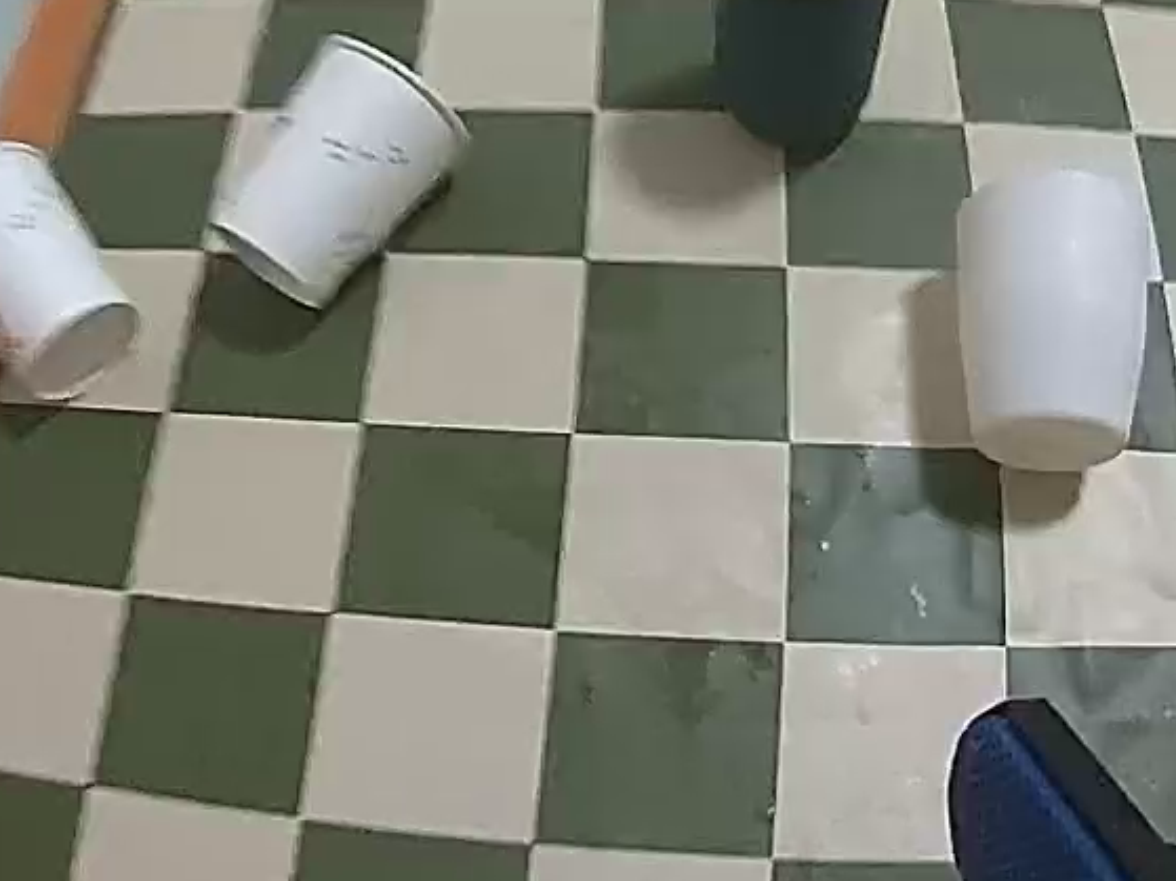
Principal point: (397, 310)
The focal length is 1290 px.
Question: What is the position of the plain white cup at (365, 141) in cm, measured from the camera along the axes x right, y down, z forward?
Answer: -1.9, -7.1, 48.3

